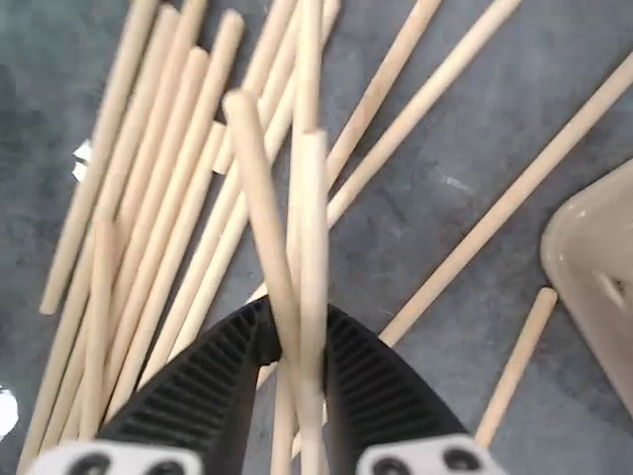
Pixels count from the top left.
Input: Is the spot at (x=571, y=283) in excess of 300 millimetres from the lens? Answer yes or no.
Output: No.
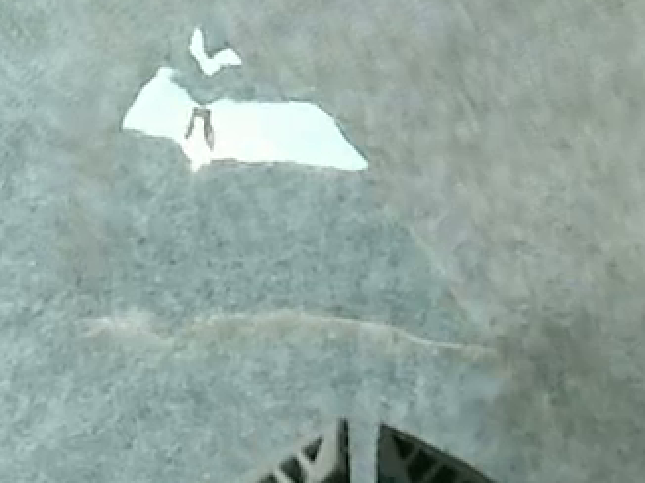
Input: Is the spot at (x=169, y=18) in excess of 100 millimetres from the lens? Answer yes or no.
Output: Yes.
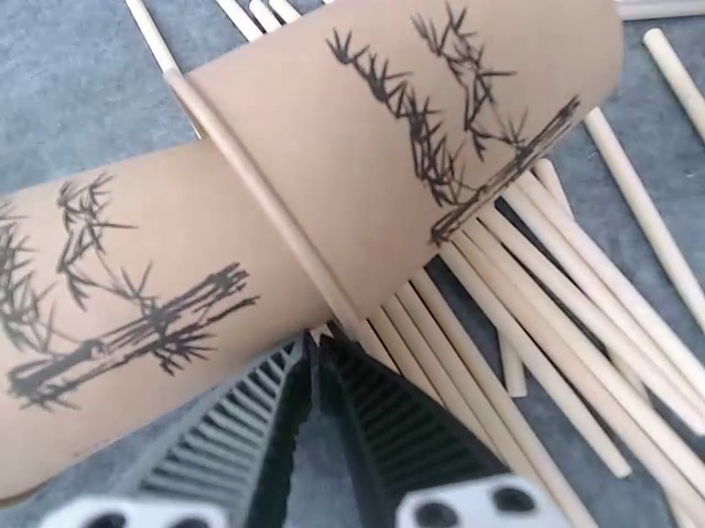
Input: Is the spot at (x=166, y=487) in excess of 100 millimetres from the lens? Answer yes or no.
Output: No.
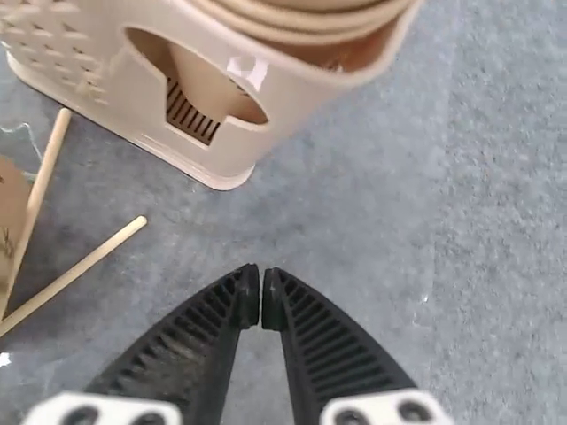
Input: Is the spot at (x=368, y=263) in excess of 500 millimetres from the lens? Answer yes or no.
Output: No.
